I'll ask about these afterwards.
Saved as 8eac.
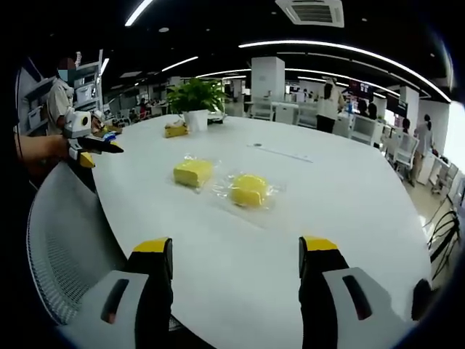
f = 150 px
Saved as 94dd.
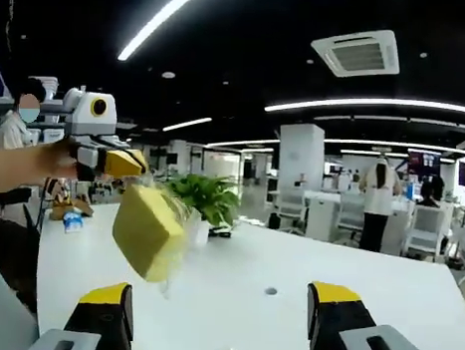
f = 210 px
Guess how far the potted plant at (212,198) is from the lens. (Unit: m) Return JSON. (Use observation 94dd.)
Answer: {"answer_m": 0.84}
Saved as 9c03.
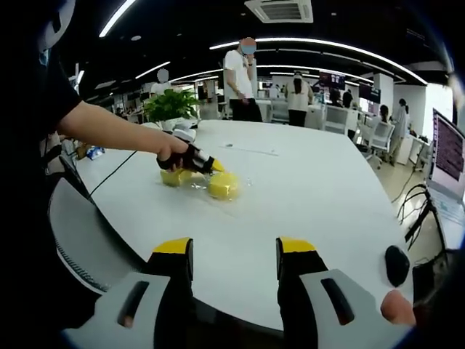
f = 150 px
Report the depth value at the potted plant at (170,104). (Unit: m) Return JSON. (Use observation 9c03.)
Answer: {"answer_m": 0.81}
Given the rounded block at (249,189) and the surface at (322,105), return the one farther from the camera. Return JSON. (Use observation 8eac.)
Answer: {"answer": "surface at (322,105)"}
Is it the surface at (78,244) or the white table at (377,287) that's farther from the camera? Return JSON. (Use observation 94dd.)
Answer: {"answer": "surface at (78,244)"}
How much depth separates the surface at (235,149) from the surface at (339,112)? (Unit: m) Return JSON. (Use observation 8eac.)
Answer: {"answer_m": 1.49}
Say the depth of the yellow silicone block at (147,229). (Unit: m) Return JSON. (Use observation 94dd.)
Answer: {"answer_m": 0.18}
